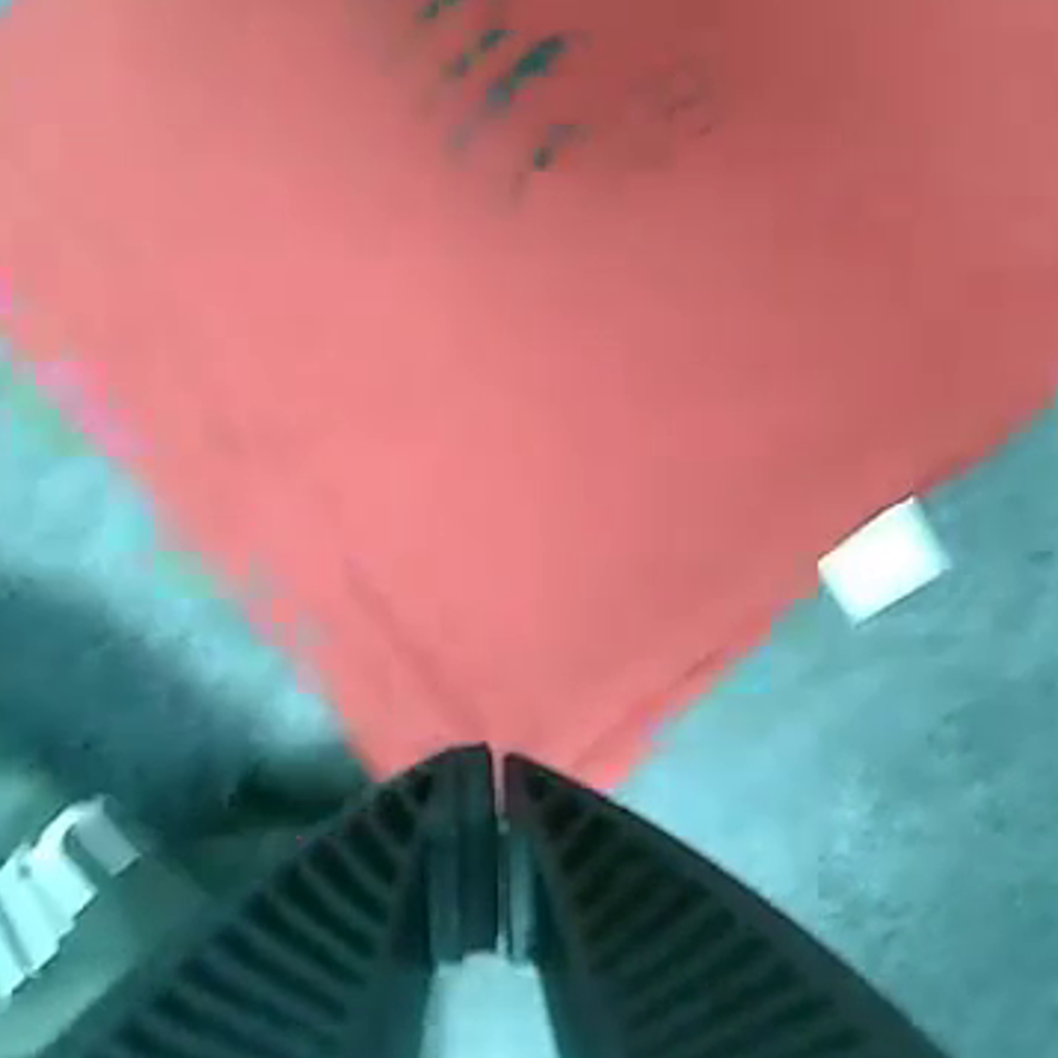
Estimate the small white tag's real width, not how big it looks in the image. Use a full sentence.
The real-world width of the small white tag is close to 1.3 cm.

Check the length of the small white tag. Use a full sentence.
Based on the photo, the length of the small white tag is estimated at 2.0 cm.

